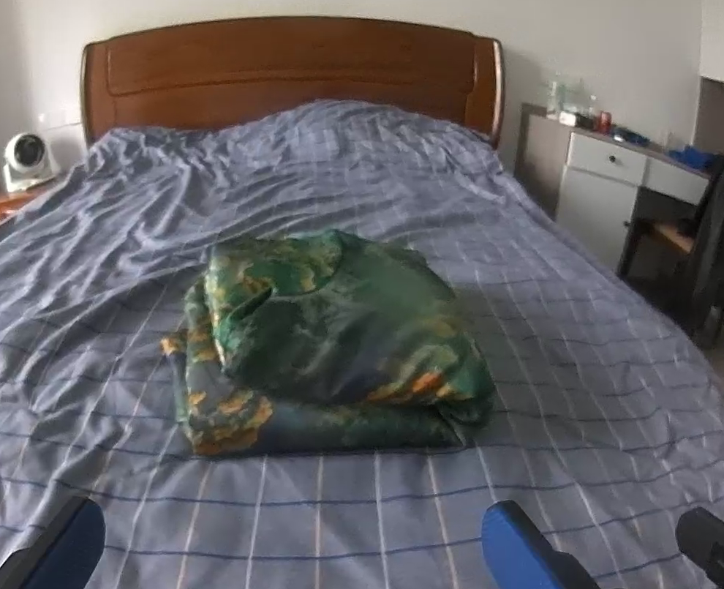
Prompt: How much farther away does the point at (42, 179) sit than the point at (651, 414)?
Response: Depth-wise, the point at (42, 179) exceeds the point at (651, 414) by 1.278 m.

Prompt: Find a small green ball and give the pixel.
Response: I'd need a view that shows the small green ball, and this one doesn't.

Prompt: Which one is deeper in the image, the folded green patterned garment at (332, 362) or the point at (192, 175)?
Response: Between the point at (192, 175) and the folded green patterned garment at (332, 362), the object deeper in the scene is the point at (192, 175).

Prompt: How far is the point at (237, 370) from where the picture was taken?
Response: From the viewpoint of this photo, the point at (237, 370) is 0.363 m away.

